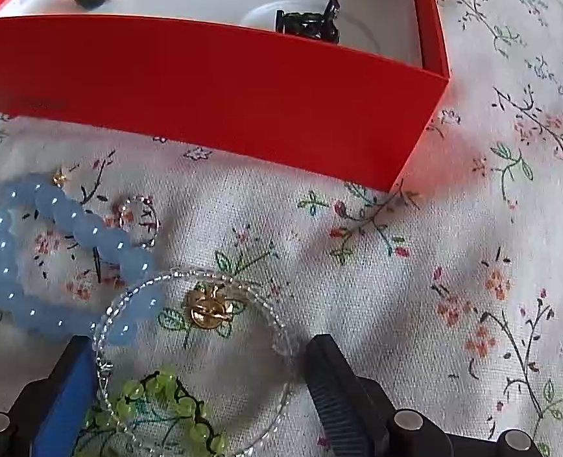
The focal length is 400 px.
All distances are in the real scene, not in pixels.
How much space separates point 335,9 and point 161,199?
89mm

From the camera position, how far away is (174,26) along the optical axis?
9.9 cm

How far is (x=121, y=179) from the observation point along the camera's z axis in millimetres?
133

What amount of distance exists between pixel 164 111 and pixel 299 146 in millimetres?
49

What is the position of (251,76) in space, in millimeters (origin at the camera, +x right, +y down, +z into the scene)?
(-8, -45, 112)

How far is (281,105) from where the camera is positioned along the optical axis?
12.0cm

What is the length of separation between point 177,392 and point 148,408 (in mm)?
10

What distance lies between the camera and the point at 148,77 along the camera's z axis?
119mm

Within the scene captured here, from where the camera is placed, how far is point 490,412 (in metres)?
0.110

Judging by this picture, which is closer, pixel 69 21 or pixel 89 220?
pixel 69 21

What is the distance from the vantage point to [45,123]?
0.472ft

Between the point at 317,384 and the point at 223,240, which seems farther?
the point at 223,240

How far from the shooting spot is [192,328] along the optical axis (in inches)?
4.51

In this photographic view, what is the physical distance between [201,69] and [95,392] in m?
0.101

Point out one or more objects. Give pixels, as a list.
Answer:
- clear bracelet [194, 367]

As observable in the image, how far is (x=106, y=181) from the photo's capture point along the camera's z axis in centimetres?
13.2

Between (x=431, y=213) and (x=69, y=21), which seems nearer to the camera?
(x=69, y=21)

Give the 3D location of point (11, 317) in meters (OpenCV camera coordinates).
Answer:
(-0.089, 0.030, 0.108)
